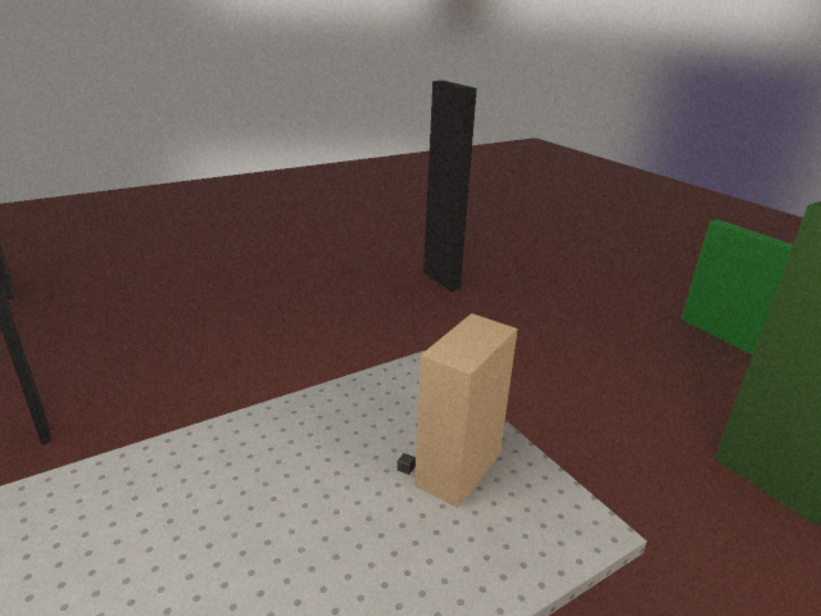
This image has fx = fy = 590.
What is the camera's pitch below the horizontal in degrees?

29°

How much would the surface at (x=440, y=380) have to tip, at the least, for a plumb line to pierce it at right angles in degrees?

90°

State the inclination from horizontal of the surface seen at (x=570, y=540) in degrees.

0°

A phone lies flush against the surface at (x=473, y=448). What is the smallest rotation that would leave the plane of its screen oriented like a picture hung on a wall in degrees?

0°

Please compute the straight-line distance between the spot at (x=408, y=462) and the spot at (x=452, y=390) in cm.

21.1cm

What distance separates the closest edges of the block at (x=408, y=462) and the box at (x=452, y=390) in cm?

2.0cm

